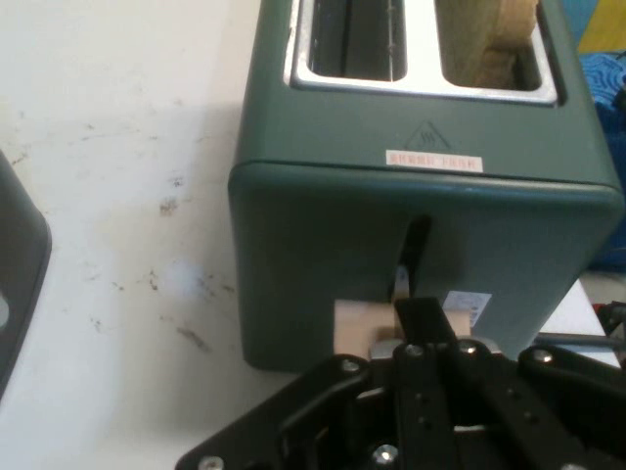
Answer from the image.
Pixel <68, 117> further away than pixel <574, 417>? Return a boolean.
true
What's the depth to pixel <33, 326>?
12.6 inches
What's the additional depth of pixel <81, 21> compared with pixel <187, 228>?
4.5 inches
